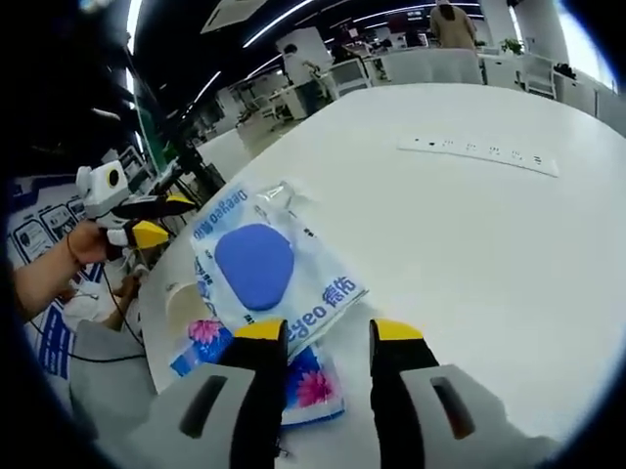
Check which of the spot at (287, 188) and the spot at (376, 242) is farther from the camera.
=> the spot at (287, 188)
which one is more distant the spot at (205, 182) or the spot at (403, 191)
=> the spot at (205, 182)
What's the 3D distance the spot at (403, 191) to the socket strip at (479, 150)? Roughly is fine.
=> ~17 cm
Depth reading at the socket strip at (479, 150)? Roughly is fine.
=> ~24 cm
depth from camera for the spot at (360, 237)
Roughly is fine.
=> ~23 cm
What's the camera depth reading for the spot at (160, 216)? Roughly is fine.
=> ~23 cm
